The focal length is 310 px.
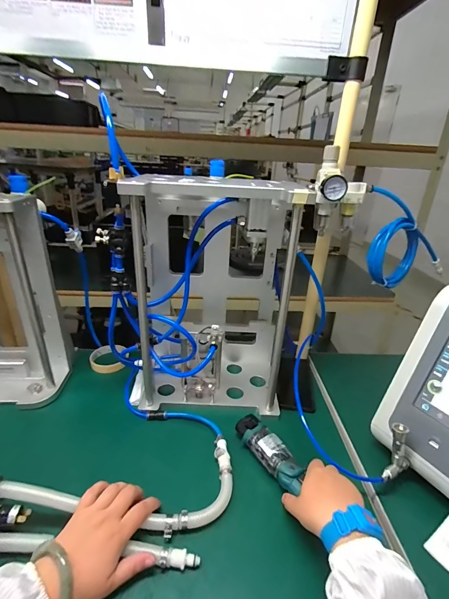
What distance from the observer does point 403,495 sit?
18.40 inches

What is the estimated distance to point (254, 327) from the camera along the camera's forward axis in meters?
0.662

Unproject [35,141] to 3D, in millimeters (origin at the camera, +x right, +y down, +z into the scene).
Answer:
(-780, -651, 1285)

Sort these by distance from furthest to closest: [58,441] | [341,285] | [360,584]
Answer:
[341,285], [58,441], [360,584]

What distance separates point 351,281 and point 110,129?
1587mm

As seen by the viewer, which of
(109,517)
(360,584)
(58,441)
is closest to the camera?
(360,584)

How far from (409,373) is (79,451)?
0.571 m

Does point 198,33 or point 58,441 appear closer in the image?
point 198,33

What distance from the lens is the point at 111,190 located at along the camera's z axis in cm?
41.9

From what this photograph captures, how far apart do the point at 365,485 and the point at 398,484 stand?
0.171 feet

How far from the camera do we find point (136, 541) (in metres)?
0.388

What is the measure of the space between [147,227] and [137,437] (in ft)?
1.257

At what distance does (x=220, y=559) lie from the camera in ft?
1.264

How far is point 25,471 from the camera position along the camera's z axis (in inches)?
20.86

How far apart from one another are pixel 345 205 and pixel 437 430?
387 mm

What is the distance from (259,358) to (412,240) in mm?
400

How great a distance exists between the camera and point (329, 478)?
1.360 ft

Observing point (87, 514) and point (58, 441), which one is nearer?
point (87, 514)

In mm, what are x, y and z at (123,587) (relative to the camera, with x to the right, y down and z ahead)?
(-115, 327, 354)

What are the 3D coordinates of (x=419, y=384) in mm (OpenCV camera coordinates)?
(294, 128, 470)

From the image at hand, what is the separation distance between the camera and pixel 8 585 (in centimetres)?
29.8

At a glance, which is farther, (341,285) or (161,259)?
(341,285)

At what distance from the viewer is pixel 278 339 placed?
20.84 inches
